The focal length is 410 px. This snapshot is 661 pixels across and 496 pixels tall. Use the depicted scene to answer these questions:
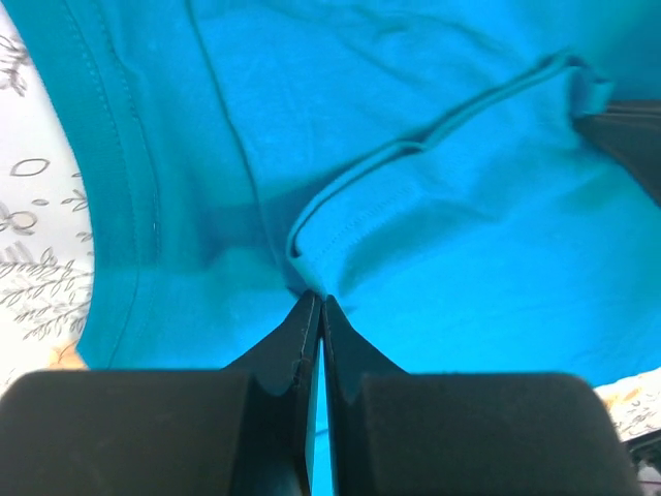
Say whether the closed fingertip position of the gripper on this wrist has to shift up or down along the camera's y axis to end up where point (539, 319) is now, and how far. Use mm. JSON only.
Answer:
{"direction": "down", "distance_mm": 28}

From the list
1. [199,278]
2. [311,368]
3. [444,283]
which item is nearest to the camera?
[311,368]

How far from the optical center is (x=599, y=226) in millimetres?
235

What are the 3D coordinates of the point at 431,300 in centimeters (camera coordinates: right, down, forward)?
(5.9, 2.6, 22.0)

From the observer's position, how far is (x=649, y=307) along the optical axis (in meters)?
0.321

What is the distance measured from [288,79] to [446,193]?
3.33 inches

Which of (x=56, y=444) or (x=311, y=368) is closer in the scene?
(x=56, y=444)

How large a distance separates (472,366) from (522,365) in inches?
2.09

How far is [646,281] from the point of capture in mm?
296

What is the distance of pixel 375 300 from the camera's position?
0.204 metres

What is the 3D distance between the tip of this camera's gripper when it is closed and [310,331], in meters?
0.046

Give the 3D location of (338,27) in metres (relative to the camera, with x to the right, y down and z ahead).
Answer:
(0.005, -0.072, 0.130)

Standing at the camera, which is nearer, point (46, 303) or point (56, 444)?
point (56, 444)

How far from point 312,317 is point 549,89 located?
0.456ft

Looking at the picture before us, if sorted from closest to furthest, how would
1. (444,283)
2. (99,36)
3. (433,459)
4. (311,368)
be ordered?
(433,459) < (311,368) < (99,36) < (444,283)

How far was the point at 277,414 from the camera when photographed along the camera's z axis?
45 mm

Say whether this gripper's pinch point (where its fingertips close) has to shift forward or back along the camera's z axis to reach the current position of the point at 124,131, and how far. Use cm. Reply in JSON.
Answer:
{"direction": "back", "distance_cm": 2.5}

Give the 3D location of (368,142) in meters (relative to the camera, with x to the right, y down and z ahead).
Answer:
(0.018, -0.042, 0.155)

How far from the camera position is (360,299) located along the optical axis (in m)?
0.199

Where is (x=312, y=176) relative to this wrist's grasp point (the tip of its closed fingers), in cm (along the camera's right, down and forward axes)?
(-0.2, -4.7, 0.6)

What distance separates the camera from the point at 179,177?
0.456 ft

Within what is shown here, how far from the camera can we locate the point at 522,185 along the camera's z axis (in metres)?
0.188

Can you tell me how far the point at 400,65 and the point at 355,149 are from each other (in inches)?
1.30

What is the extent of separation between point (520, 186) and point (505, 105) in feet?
0.136

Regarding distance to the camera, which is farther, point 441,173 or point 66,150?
point 441,173

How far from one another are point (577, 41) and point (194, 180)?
16.2 centimetres

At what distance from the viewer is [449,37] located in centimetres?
14.3
